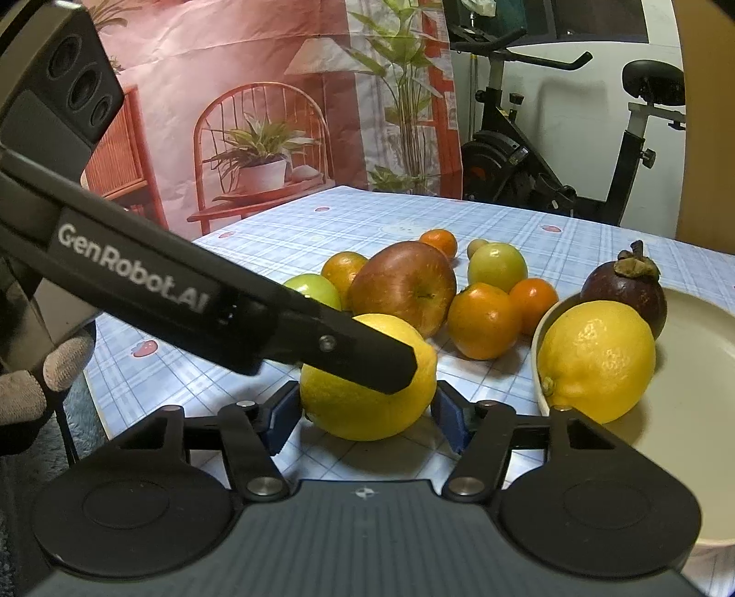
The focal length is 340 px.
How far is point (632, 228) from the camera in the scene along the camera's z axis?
92.6 centimetres

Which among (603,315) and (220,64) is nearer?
(603,315)

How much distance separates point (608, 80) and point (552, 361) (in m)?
1.301

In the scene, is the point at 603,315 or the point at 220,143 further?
the point at 220,143

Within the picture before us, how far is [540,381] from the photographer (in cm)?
13.2

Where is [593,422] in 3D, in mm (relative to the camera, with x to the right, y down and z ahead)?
(61, 32, 72)

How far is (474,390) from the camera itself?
0.172 metres

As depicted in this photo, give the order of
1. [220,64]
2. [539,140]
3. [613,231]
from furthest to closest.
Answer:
1. [539,140]
2. [220,64]
3. [613,231]

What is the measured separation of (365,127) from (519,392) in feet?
3.356

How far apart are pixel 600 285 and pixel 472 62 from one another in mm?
1655

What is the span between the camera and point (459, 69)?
50.98 inches

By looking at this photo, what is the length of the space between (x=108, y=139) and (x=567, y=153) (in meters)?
1.570

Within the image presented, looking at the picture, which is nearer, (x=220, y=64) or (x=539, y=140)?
(x=220, y=64)

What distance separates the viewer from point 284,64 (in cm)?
79.6

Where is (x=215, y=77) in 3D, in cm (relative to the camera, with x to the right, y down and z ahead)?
(-40.8, -61.9, 73.0)

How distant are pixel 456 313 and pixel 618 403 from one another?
99 mm

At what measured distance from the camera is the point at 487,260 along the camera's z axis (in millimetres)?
227

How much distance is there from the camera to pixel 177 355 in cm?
22.9

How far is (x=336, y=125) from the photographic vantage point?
0.948 m

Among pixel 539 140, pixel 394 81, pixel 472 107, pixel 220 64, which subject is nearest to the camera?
pixel 220 64

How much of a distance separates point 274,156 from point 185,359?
2.758 ft

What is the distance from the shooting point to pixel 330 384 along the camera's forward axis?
116 mm

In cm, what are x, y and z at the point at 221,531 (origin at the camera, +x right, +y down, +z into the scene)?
(-2.3, 3.7, 4.3)
